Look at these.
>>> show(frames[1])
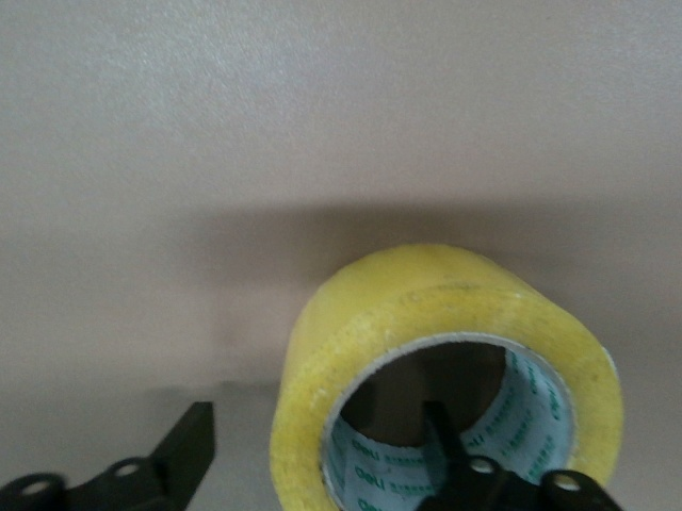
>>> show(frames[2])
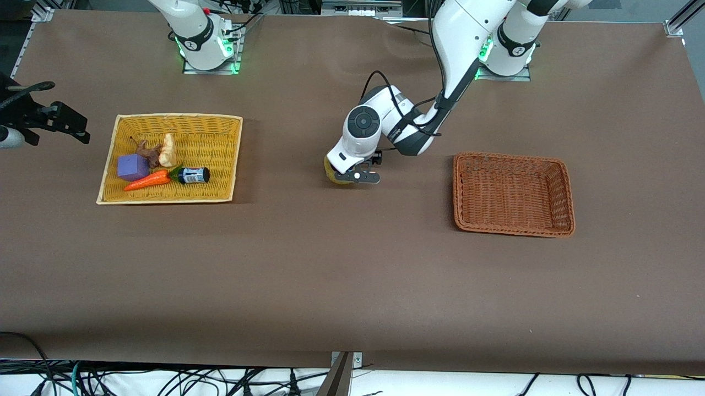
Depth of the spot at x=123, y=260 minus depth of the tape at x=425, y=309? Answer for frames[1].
About 4 cm.

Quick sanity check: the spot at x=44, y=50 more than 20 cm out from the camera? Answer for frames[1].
No.

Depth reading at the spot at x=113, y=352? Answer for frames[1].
About 16 cm.

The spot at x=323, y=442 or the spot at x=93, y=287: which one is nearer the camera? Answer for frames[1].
The spot at x=323, y=442.

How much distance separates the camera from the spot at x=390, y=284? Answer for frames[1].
About 12 cm.

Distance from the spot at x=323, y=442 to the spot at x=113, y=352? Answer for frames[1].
About 9 cm.

